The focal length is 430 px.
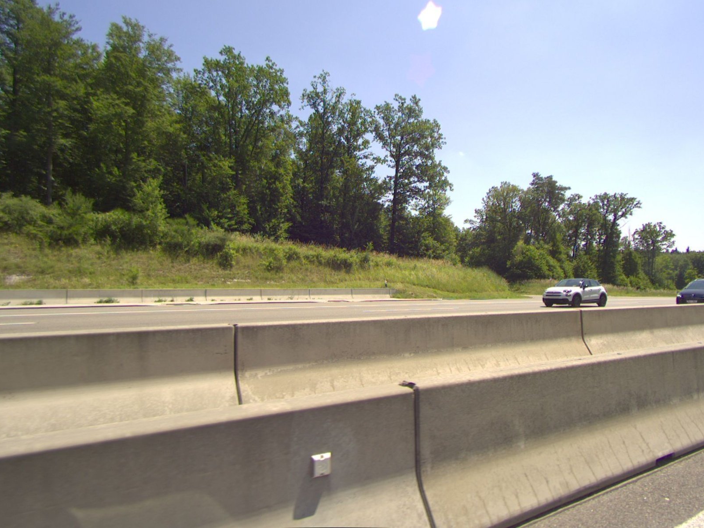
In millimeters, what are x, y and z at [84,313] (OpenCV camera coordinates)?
(-9438, 1695, 15026)

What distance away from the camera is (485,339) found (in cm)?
628

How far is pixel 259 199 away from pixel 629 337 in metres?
41.7

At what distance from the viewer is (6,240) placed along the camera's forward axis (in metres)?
25.3

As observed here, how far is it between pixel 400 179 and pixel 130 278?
134 ft

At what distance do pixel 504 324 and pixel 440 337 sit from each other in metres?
1.29

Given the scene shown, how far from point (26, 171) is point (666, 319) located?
56.4 metres

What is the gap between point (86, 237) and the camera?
27.9m

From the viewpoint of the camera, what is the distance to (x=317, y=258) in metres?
35.6

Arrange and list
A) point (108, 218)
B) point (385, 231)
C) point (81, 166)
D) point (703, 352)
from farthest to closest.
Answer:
1. point (385, 231)
2. point (81, 166)
3. point (108, 218)
4. point (703, 352)

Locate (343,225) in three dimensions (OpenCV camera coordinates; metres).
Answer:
(-1.07, -4.45, 51.93)

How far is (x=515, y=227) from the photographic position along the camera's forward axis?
7998 centimetres

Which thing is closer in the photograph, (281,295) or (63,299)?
(63,299)

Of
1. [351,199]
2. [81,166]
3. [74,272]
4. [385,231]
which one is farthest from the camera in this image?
[385,231]

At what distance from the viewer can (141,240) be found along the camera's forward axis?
29890mm

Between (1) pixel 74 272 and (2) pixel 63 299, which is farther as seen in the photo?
(1) pixel 74 272

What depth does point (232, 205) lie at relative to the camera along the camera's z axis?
44.6 meters

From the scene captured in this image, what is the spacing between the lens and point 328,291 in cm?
3047

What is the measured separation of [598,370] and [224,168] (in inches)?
1688

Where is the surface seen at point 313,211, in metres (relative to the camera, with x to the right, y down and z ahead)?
(-4.71, -6.14, 52.75)

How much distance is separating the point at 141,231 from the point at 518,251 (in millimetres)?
64005

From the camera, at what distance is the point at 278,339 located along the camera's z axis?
4.59 meters
